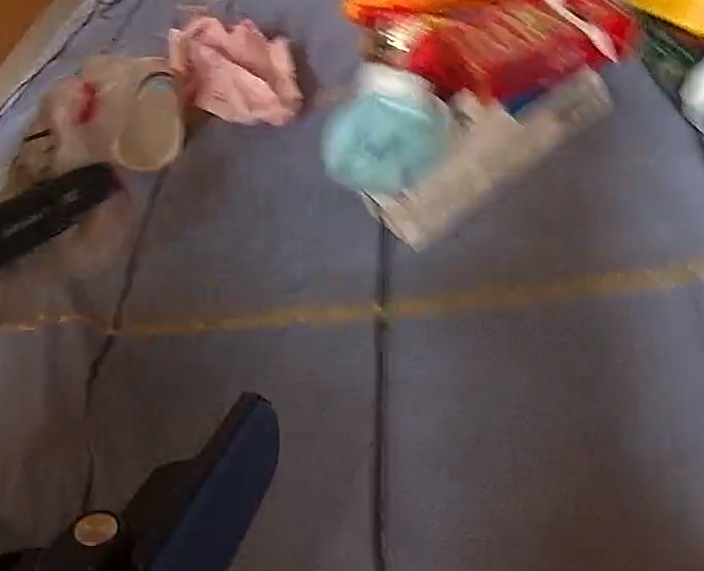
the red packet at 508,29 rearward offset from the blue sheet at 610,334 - 63 mm.
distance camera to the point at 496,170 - 302 mm.
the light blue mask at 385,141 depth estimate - 285 mm.
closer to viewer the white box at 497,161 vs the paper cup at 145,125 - The white box.
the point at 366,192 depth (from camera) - 299 mm.
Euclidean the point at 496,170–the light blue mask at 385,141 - 60 mm.
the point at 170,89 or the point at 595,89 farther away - The point at 170,89.
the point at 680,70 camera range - 269 mm.
